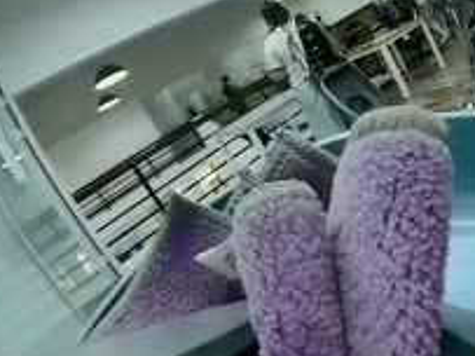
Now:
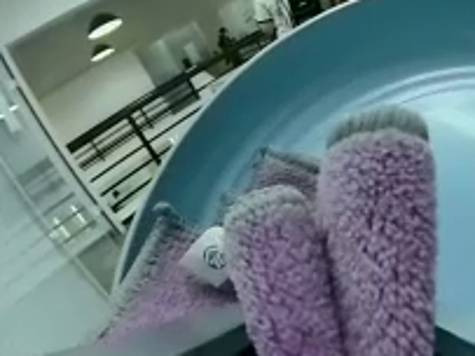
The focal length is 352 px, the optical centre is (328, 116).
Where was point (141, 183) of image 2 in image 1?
[148, 233]
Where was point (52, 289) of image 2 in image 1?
[55, 338]
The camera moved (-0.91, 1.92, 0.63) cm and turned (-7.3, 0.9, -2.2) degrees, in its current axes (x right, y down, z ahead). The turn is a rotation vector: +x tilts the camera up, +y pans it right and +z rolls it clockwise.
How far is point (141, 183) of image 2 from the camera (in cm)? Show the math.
In image 1: (148, 233)
Lens distortion: too large to triangulate
Depth ≈ 347.2 cm
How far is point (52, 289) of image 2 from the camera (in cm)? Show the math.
In image 1: (55, 338)
Lens distortion: too large to triangulate
Depth ≈ 91.6 cm
